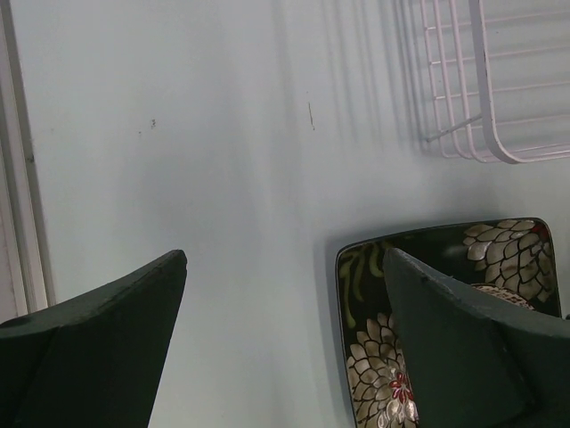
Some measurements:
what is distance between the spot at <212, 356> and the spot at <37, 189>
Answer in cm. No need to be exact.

21 centimetres

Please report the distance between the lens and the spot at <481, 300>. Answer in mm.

89 millimetres

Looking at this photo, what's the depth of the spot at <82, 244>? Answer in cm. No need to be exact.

31 centimetres

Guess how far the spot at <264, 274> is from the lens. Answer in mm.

316 millimetres

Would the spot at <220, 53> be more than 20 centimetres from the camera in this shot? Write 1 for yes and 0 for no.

1

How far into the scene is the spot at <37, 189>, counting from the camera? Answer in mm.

303 millimetres

